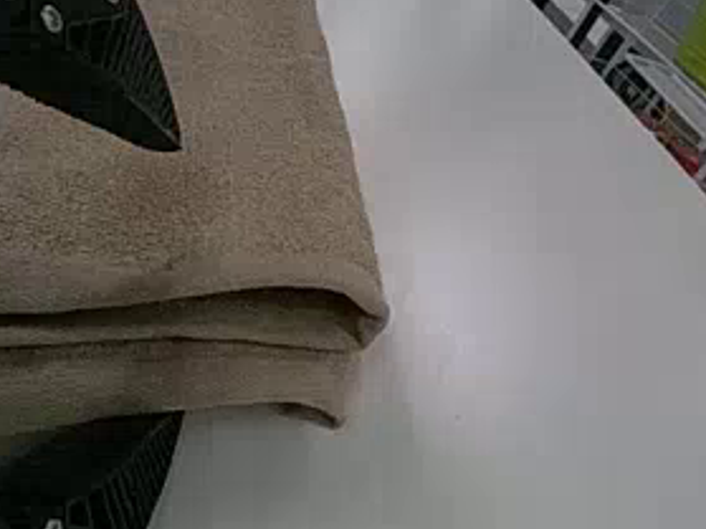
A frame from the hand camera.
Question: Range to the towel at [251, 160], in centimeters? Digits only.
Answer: 24.9

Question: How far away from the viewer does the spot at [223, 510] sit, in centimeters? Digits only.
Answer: 16.9

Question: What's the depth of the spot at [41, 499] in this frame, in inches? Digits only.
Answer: 5.1

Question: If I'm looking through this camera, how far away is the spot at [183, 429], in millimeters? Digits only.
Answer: 183

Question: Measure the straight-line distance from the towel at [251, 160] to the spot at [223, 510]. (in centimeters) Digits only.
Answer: 14.5

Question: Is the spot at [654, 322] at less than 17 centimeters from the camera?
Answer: nope

